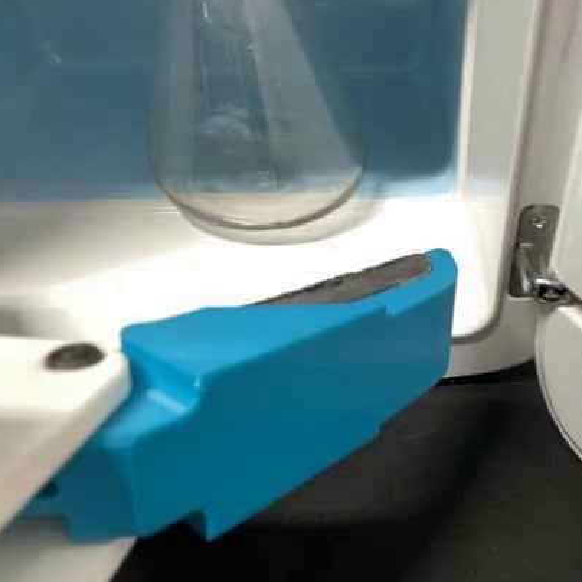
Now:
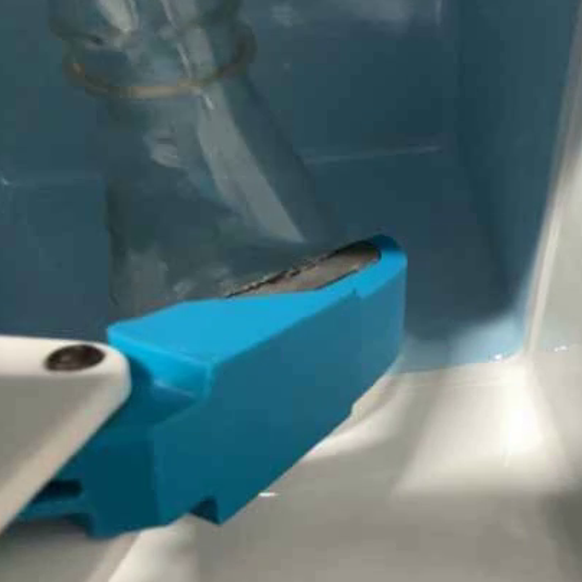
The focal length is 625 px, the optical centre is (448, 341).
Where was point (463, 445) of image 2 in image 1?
[397, 245]
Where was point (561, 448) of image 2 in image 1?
[473, 243]
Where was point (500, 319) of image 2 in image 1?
[444, 173]
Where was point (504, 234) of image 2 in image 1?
[451, 100]
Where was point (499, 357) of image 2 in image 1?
[438, 197]
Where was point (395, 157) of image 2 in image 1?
[378, 73]
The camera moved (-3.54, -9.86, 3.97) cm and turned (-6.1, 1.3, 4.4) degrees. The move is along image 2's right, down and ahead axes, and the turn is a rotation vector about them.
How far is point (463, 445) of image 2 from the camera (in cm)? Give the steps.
In image 1: (397, 245)
Lens distortion: small
With the camera's turn undone = (397, 245) rotated by (6.1, -1.3, -4.4) degrees = (371, 180)
Disparity in y = 180 − 445 = -265 px
Pixels from centre = 180 − 341 = -161 px
Depth = (focal length × move down − pixels from centre × move ahead) ÷ disparity = (625 × (-9.86) − (-161) × 3.97) ÷ (-265) = (-6162.5 − (-639.17)) ÷ (-265) = -5523.33 ÷ (-265) = 20.8 cm
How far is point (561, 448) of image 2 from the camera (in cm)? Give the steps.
In image 1: (473, 243)
Lens distortion: small
With the camera's turn undone = (473, 243) rotated by (6.1, -1.3, -4.4) degrees = (449, 172)
Disparity in y = 172 − 448 = -276 px
Pixels from centre = 172 − 341 = -169 px
Depth = (focal length × move down − pixels from centre × move ahead) ÷ disparity = (625 × (-9.86) − (-169) × 3.97) ÷ (-276) = (-6162.5 − (-670.93)) ÷ (-276) = -5491.57 ÷ (-276) = 19.9 cm
